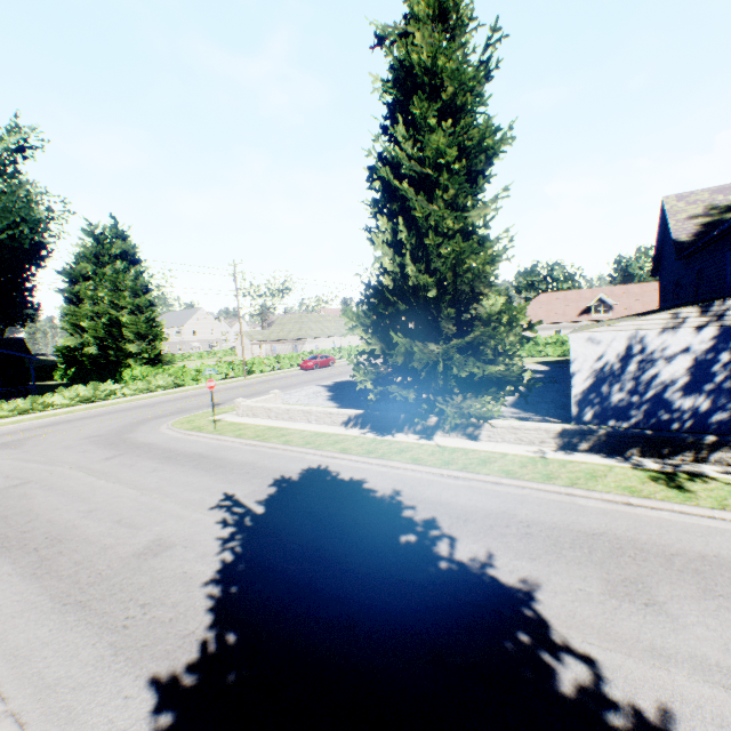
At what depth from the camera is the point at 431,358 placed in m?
12.1

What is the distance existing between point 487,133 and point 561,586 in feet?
41.9

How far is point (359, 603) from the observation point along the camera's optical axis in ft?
18.3

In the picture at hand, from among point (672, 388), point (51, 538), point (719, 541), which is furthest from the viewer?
point (672, 388)

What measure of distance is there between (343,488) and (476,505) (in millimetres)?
3429

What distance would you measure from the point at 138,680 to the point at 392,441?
372 inches

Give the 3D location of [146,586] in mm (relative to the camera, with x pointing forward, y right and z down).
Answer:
(6305, -3773, 3812)

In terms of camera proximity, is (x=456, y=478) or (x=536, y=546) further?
(x=456, y=478)

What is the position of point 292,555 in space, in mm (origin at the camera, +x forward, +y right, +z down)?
(6902, -1370, 3591)

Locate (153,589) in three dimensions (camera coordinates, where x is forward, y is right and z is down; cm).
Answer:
(620, -360, 381)

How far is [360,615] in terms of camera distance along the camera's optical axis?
17.6 feet

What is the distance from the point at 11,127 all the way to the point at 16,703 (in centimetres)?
3853

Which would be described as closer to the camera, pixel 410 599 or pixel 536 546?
pixel 410 599

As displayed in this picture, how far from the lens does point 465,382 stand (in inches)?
548

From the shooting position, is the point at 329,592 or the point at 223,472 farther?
the point at 223,472

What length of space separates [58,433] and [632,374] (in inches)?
1007

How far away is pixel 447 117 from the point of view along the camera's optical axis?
12.4 m

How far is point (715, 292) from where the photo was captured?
588 inches

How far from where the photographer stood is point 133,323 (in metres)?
40.3

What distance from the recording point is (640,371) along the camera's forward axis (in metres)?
12.9

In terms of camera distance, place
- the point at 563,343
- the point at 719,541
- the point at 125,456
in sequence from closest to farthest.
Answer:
the point at 719,541 < the point at 125,456 < the point at 563,343

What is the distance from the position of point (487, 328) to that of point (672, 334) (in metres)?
6.35

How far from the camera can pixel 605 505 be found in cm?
800
